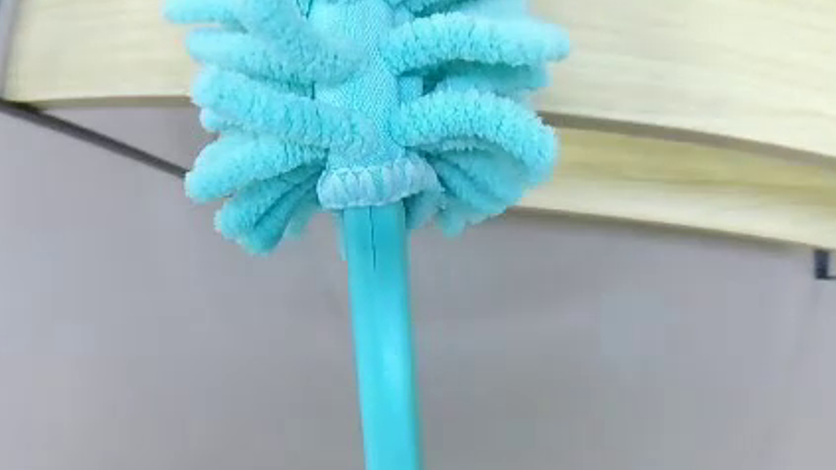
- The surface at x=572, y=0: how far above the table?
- 0.342 metres
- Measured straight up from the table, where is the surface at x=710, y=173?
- 0.161 metres
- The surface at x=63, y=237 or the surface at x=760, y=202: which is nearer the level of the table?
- The surface at x=63, y=237
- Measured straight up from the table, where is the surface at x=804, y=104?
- 0.343 metres
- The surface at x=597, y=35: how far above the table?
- 0.342 metres
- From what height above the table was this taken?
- 0.517 metres
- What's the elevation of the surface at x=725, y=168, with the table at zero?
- 0.161 metres
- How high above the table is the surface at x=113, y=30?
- 0.340 metres
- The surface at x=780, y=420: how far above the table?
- 0.000 metres
